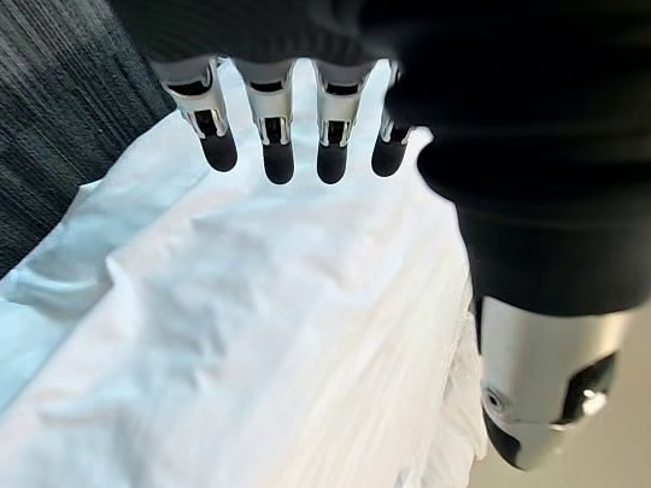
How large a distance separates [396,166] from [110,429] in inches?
8.01

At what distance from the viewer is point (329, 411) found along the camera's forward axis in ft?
0.883

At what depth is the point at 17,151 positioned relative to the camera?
490 mm

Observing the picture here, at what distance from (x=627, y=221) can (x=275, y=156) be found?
0.135 metres

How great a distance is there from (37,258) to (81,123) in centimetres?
33.4

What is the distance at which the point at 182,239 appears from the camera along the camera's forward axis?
25.9 centimetres

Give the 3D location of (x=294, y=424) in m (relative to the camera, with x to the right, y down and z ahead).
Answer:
(-0.020, 0.119, 0.242)

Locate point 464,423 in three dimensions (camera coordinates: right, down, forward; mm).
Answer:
(341, 441, 896)

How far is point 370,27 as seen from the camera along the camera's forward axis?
0.055 metres

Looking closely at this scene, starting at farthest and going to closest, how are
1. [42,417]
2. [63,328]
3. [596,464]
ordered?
[596,464] → [63,328] → [42,417]

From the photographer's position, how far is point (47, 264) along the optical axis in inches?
10.79

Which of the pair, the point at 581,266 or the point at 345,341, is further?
the point at 345,341

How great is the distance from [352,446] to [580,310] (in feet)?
1.277

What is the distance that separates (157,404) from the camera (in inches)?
8.37

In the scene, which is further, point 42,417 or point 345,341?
point 345,341

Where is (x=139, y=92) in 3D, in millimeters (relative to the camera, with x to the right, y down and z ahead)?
(-275, -224, 580)

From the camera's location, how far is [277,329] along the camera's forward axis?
24.7cm

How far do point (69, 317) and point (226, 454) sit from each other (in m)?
0.142

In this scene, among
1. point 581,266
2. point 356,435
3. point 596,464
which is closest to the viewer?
point 581,266

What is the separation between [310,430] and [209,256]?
0.139 metres

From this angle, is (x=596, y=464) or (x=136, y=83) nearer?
(x=136, y=83)

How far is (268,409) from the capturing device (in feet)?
0.762

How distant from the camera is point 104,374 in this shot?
0.214 m
